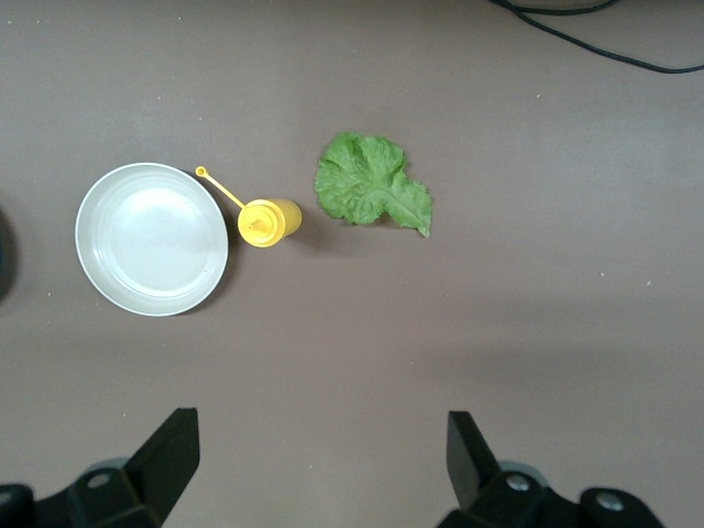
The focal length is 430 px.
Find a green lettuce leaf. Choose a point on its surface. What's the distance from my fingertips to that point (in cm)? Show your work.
Where the fingertips would meet: at (326, 420), depth ≈ 16.4 cm
Green lettuce leaf: at (363, 184), depth ≈ 54.5 cm
Ahead = object depth − fingertip depth = 54.5 − 16.4 = 38.1 cm
Right of the fingertips ≈ 2.2 cm
Down from the fingertips ≈ -16.4 cm
Distance = √(ahead² + right² + down²) = √(38.1² + 2.2² + (-16.4)²) = 41.5 cm
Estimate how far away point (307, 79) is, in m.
0.538
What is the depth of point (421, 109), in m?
0.541
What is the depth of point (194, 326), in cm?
58.8
